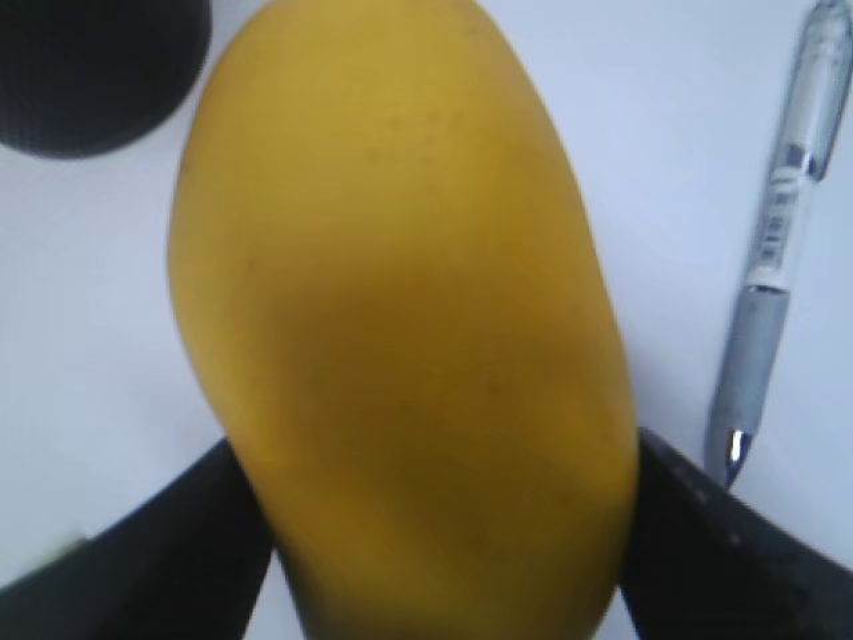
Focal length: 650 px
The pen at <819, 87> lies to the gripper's right.
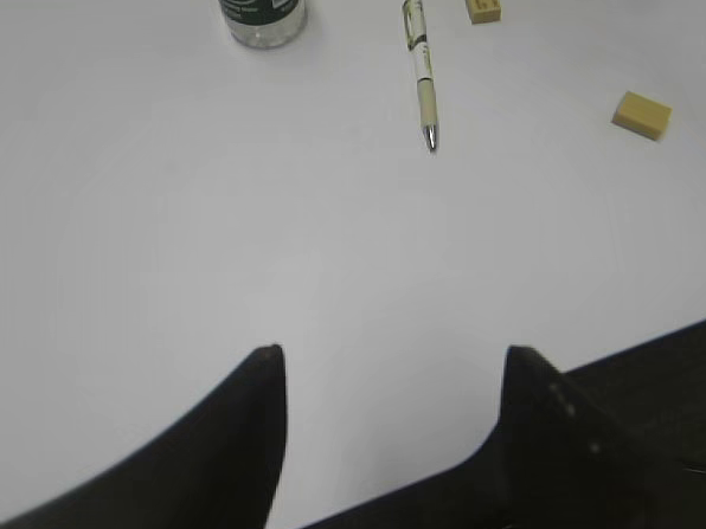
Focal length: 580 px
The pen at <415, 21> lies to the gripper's right.
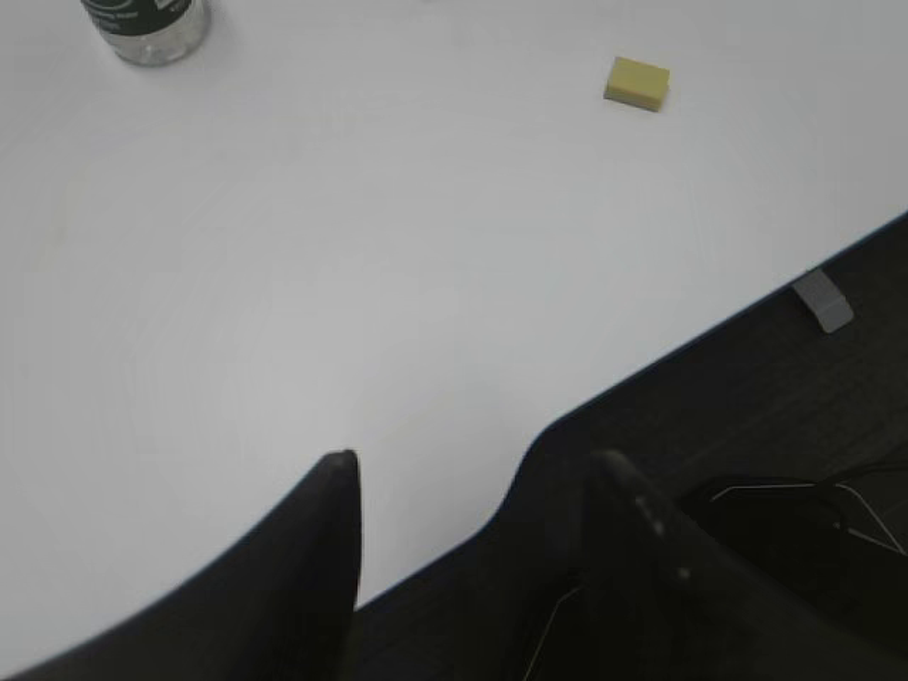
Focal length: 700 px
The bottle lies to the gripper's left.
